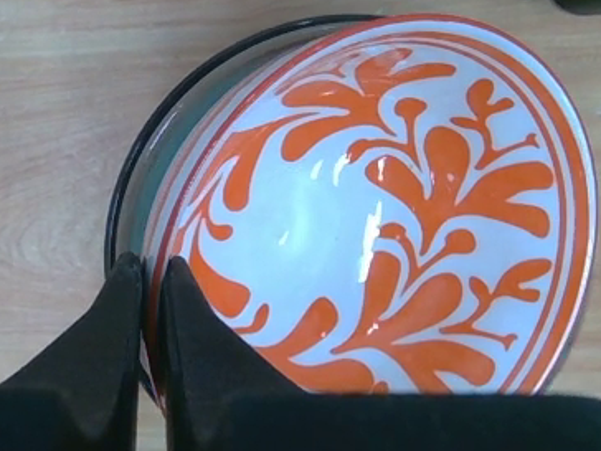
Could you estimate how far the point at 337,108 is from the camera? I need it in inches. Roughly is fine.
6
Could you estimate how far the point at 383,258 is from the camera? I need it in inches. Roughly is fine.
7
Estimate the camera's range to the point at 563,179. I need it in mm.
180
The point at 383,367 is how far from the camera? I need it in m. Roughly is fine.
0.19
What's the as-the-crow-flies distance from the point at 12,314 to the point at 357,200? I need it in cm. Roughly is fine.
14
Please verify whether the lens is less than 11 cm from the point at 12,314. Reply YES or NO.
NO
